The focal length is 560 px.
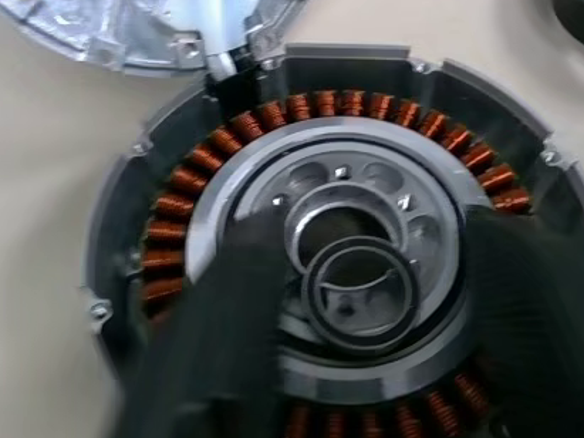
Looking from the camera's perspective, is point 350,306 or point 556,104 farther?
point 556,104

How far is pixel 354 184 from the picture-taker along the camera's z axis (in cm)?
11.8

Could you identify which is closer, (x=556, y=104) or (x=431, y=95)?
(x=431, y=95)

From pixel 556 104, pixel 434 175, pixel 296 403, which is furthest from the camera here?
pixel 556 104

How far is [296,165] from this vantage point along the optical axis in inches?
4.94

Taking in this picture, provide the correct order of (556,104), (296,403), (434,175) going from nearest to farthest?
(296,403), (434,175), (556,104)

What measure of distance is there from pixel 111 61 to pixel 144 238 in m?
0.037

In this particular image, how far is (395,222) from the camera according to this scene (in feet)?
0.377

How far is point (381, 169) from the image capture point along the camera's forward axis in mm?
123

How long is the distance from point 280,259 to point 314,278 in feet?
0.040

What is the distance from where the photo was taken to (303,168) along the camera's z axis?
12.5 centimetres

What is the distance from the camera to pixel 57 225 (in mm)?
134

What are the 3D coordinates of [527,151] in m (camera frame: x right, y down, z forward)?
(0.050, -0.014, 0.115)

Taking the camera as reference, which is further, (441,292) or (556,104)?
(556,104)

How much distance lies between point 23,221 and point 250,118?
6.0cm

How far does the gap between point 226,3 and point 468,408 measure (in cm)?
9.5

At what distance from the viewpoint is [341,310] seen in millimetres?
102

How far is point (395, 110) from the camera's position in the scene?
0.393 ft

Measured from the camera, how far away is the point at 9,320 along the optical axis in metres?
0.124

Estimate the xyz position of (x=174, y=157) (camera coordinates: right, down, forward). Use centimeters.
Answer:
(-2.5, -1.3, 12.0)

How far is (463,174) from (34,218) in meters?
0.100

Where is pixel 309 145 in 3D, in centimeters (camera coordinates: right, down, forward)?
(0.4, -1.7, 12.8)
